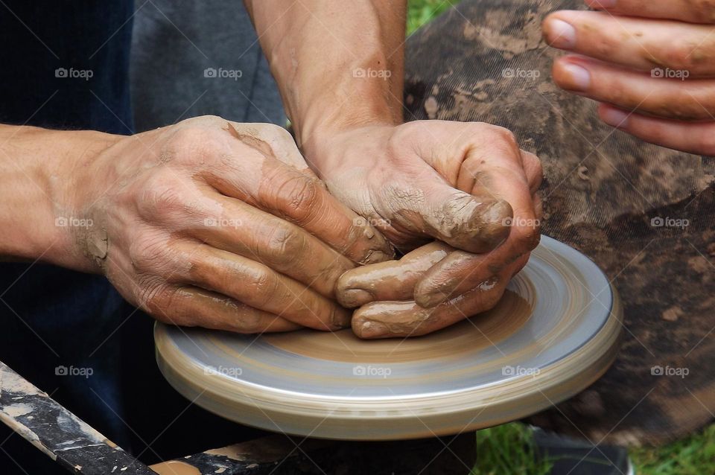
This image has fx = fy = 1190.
Judging from the image, the metal wheel disc @ (415, 370) is about 240mm long.
